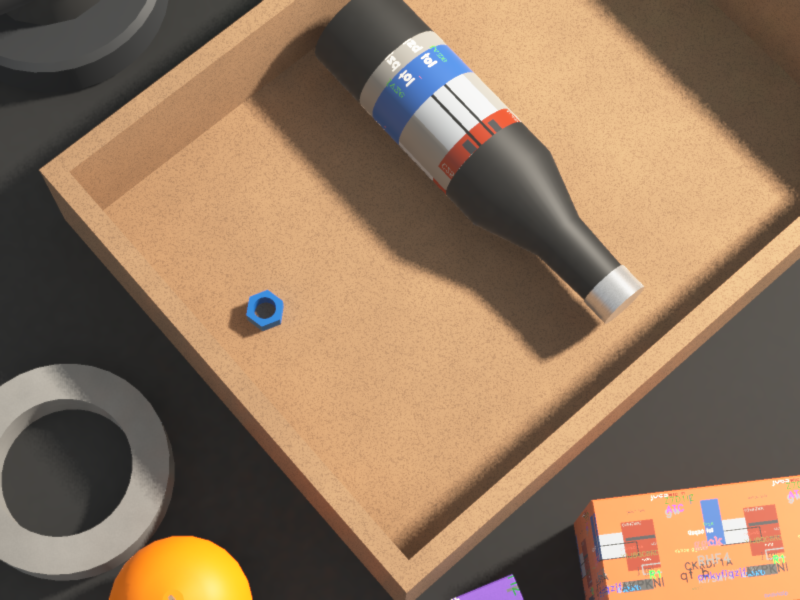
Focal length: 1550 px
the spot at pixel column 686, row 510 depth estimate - 790 millimetres
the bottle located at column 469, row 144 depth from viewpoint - 860 millimetres
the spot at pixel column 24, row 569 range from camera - 820 millimetres
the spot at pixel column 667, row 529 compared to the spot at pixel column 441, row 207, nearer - the spot at pixel column 667, row 529
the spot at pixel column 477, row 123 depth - 862 millimetres
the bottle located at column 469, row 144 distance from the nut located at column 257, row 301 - 150 millimetres
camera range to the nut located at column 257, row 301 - 882 millimetres
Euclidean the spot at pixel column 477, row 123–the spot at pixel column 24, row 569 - 344 millimetres
